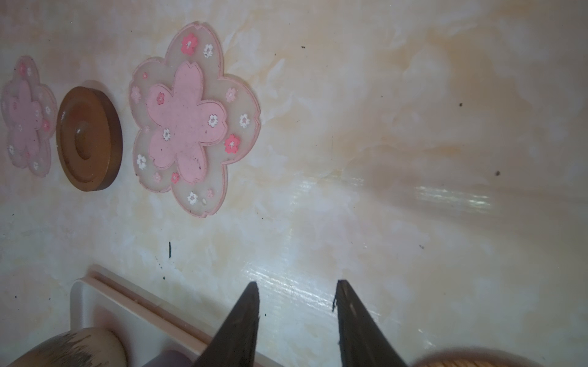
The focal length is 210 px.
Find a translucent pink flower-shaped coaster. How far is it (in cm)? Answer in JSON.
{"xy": [194, 110], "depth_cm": 18.0}
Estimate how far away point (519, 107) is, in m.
0.106
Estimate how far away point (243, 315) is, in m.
0.070
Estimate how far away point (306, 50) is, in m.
0.143
